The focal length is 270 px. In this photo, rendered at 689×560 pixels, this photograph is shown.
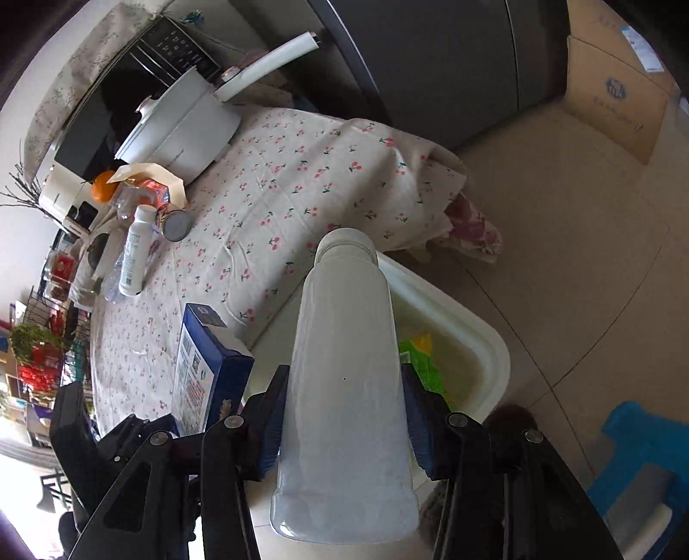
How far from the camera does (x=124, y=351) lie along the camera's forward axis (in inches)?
14.34

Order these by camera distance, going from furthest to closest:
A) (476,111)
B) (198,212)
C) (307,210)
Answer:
1. (476,111)
2. (198,212)
3. (307,210)

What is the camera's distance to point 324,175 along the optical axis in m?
0.249

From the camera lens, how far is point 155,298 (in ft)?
1.159

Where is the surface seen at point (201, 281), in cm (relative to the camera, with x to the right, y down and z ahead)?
(-18.0, -2.6, 29.4)

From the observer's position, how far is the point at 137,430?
0.598 ft

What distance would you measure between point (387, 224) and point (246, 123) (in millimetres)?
386

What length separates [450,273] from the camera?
0.483 metres

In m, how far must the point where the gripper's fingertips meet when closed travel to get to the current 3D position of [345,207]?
0.166

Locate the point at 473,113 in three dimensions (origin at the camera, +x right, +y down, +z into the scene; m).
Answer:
(0.290, -0.432, 0.436)

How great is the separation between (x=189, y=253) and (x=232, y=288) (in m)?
0.148

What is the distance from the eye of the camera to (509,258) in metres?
0.441

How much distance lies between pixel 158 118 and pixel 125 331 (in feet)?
1.281

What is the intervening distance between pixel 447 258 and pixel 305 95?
67.7cm

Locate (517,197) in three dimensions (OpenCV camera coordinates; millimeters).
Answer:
(375, -230, 459)

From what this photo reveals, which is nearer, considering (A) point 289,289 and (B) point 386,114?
(A) point 289,289

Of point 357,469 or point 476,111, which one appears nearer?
point 357,469

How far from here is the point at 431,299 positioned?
224mm

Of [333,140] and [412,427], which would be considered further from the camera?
[333,140]

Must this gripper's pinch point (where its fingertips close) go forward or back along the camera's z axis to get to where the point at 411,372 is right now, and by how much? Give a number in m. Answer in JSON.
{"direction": "back", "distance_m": 0.024}

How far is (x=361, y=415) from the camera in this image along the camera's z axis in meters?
0.084

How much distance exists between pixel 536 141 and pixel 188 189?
2.753 feet

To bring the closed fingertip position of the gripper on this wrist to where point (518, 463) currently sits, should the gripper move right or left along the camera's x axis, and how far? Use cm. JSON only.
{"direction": "right", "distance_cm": 5.1}

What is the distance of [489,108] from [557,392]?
63.0 centimetres

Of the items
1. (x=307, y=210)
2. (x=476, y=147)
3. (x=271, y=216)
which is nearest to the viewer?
(x=307, y=210)

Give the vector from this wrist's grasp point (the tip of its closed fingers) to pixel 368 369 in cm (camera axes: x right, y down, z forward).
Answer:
(0.7, -1.1, -3.2)

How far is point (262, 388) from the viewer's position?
0.963ft
